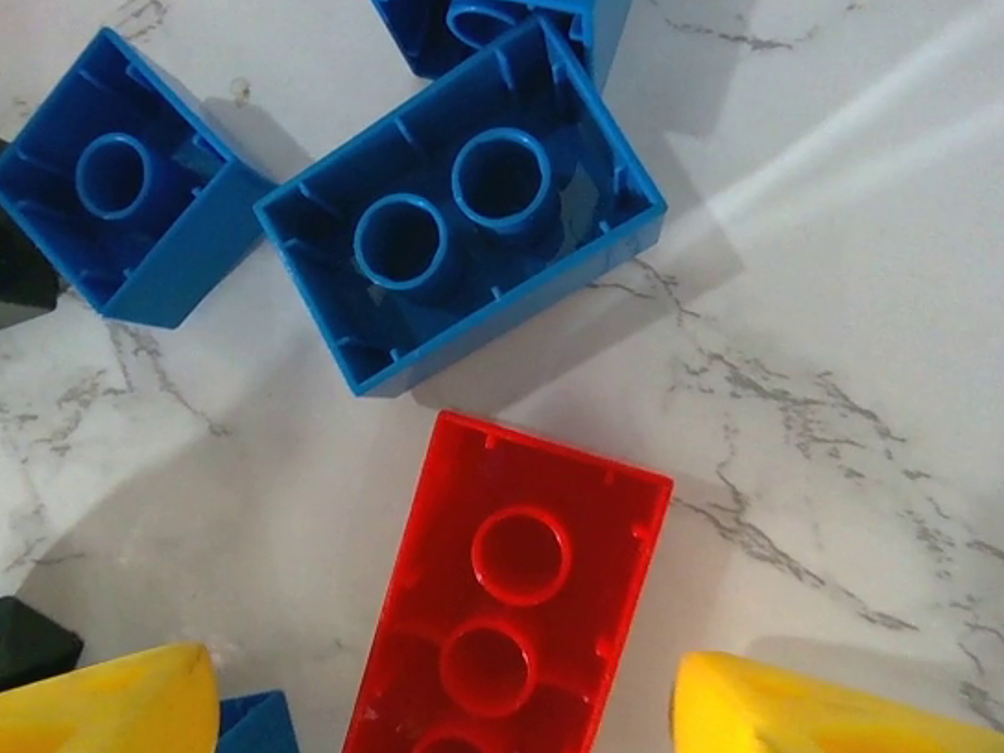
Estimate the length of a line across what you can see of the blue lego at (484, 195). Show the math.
Actual size: about 4.6 cm
Edge pixels: (307, 304), (611, 119)
Size in the image = sqrt((611 - 307)^2 + (304 - 119)^2) = 356 px
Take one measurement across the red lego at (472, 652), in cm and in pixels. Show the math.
Actual size: about 3.1 cm
Edge pixels: (379, 624), (607, 694)
Size in the image = sqrt((607 - 379)^2 + (694 - 624)^2) = 239 px
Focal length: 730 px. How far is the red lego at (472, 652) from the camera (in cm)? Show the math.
Distance = focal length * actual size / size in the image = 730 * 3.1 / 239 = 9.5 cm
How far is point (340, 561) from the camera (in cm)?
12.4
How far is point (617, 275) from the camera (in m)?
0.11
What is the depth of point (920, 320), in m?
0.10
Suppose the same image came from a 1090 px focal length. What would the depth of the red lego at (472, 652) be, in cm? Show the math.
Distance = focal length * actual size / size in the image = 1090 * 3.1 / 239 = 14.1 cm
